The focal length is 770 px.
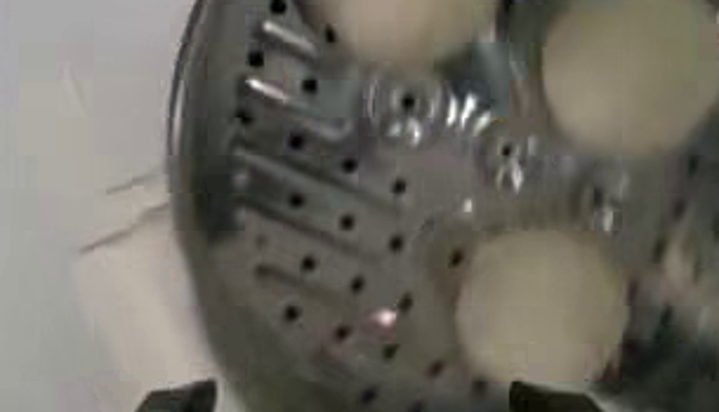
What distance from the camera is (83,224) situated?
0.447m

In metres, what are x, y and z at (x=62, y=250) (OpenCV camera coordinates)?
(-0.175, 0.026, 0.447)

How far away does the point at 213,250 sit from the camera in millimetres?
322

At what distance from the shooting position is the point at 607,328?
1.060 feet

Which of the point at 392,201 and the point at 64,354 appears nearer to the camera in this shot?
the point at 392,201

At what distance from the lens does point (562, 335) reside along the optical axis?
1.043ft

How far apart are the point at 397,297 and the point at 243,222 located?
7.7cm

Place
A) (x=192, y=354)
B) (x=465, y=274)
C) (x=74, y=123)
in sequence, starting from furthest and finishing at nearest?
(x=74, y=123), (x=465, y=274), (x=192, y=354)

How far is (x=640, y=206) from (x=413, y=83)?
12.5 centimetres

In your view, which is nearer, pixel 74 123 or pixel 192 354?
pixel 192 354

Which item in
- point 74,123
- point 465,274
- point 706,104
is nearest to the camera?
point 706,104

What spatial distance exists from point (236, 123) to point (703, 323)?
0.795 feet

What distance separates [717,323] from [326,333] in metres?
0.187

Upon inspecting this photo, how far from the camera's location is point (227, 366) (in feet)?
0.875

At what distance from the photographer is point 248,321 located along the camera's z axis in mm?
326

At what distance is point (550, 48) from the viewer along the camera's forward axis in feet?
1.082

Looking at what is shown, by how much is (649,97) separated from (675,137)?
2.6 centimetres

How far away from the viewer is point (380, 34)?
0.923ft

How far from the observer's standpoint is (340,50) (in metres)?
0.319

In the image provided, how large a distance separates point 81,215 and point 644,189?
0.307 m

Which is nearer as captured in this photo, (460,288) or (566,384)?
(566,384)

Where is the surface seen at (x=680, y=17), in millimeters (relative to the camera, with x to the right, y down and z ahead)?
(126, -74, 309)

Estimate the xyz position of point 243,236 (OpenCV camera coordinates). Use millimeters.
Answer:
(-49, 13, 324)
